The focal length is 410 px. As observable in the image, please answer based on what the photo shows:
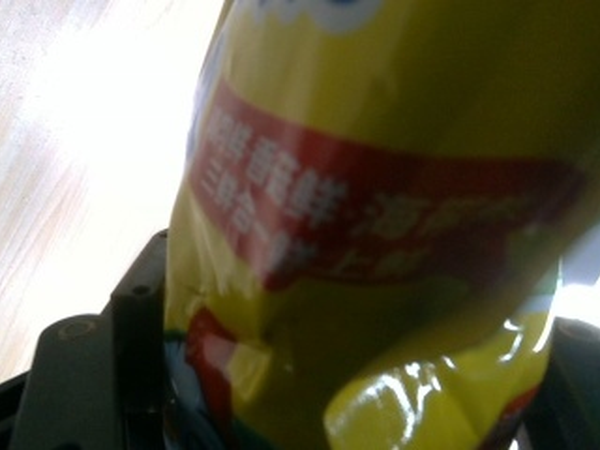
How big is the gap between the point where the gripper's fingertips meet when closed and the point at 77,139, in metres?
0.18

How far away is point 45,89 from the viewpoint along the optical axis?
183 mm

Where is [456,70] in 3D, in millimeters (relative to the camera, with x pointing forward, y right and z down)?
(43, 16, -16)

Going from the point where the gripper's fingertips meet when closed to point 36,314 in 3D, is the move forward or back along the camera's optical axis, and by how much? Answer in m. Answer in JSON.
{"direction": "forward", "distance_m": 0.165}

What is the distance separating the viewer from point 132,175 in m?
0.32

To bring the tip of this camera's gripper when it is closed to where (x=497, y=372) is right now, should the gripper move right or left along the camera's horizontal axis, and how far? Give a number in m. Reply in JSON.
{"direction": "right", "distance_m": 0.032}

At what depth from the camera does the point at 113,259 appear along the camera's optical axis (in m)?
0.36

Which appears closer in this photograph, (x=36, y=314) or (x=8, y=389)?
(x=8, y=389)

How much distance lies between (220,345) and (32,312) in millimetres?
276

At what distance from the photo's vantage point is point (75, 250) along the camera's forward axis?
11.34 inches

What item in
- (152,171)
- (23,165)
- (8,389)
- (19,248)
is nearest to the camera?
(8,389)

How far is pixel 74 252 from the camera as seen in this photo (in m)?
0.29

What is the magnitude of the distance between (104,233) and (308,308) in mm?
310

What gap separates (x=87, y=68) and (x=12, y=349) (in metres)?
0.20

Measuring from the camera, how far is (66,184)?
23.6 centimetres

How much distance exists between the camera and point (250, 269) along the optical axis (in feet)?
0.18

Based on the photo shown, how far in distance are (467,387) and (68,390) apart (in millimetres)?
60

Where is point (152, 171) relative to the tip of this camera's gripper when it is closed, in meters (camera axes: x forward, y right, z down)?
(0.240, -0.130, -0.054)

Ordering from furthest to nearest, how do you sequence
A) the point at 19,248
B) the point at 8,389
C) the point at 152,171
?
the point at 152,171 > the point at 19,248 > the point at 8,389

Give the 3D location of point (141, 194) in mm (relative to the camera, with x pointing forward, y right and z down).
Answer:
(353, -142, -28)

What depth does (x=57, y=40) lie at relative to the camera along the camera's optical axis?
0.575 ft

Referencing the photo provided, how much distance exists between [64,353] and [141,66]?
237 millimetres

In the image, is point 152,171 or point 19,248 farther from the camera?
point 152,171

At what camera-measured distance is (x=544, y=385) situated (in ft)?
0.23

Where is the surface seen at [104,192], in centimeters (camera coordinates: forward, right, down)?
(28.7, -14.4, -2.4)

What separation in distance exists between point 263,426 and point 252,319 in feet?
0.06

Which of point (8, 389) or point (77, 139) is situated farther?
point (77, 139)
